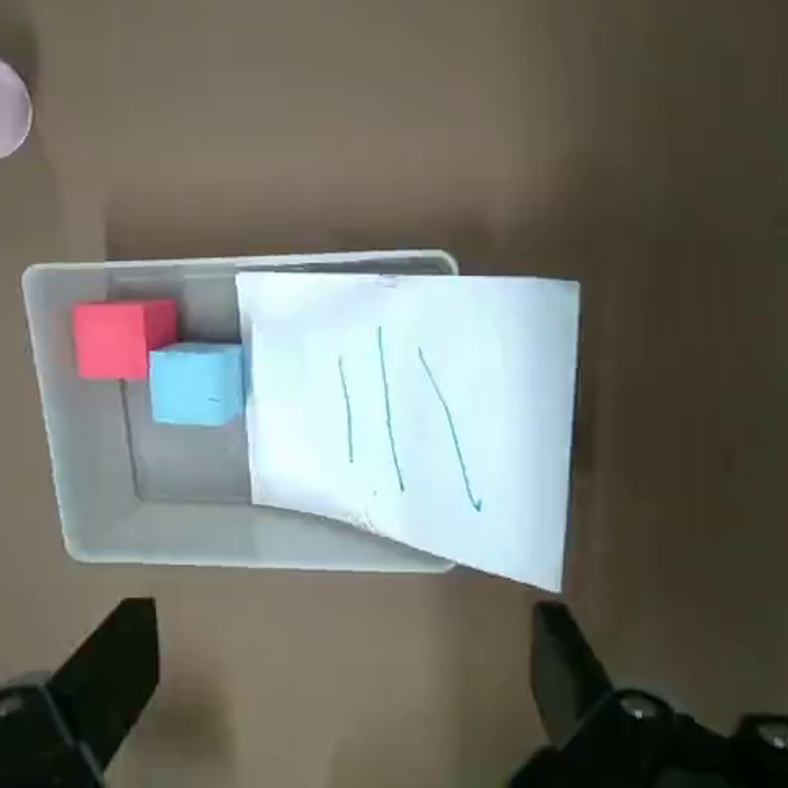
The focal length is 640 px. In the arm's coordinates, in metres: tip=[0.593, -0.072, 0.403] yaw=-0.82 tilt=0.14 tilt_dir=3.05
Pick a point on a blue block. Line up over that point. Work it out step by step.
Blue block: at (194, 376)
Going straight down, the gripper lands at: (423, 377)
Gap right in the image ≈ -0.186 m
Gap up in the image ≈ -0.006 m
Image right, in the arm's axes = (cos(yaw), sin(yaw)) = (cos(-0.82), sin(-0.82)) = (0.682, -0.731)
Image up, in the arm's axes = (-sin(yaw), cos(yaw)) = (0.731, 0.682)
Move = gap right * image right + gap up * image up = -0.186 * (0.682, -0.731) + (-0.006) * (0.731, 0.682) = (-0.131, 0.132) m
Goal = tip + move = (0.593, -0.072) + (-0.131, 0.132) = (0.462, 0.060) m
Distance to move = sqrt((-0.131)^2 + 0.132^2) = 0.186 m
Already lined up (within 0.02 m)? 0.186 >= 0.02, so no
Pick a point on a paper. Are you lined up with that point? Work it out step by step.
Paper: at (409, 409)
Going straight down, the gripper lands at: (423, 377)
Gap right in the image ≈ -0.010 m
Gap up in the image ≈ -0.026 m
Image right, in the arm's axes = (cos(yaw), sin(yaw)) = (cos(-0.82), sin(-0.82)) = (0.682, -0.731)
Image up, in the arm's axes = (-sin(yaw), cos(yaw)) = (0.731, 0.682)
Move = gap right * image right + gap up * image up = -0.010 * (0.682, -0.731) + (-0.026) * (0.731, 0.682) = (-0.026, -0.010) m
Goal = tip + move = (0.593, -0.072) + (-0.026, -0.010) = (0.567, -0.082) m
Distance to move = sqrt((-0.026)^2 + (-0.010)^2) = 0.028 m
Lined up (within 0.02 m)? 0.028 >= 0.02, so no
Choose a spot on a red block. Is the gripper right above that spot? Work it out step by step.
Red block: at (114, 332)
Going straight down, the gripper lands at: (423, 377)
Gap right in the image ≈ -0.251 m
Gap up in the image ≈ 0.030 m
Image right, in the arm's axes = (cos(yaw), sin(yaw)) = (cos(-0.82), sin(-0.82)) = (0.682, -0.731)
Image up, in the arm's axes = (-sin(yaw), cos(yaw)) = (0.731, 0.682)
Move = gap right * image right + gap up * image up = -0.251 * (0.682, -0.731) + 0.030 * (0.731, 0.682) = (-0.149, 0.204) m
Goal = tip + move = (0.593, -0.072) + (-0.149, 0.204) = (0.444, 0.132) m
Distance to move = sqrt((-0.149)^2 + 0.204^2) = 0.253 m
Lined up (within 0.02 m)? 0.253 >= 0.02, so no
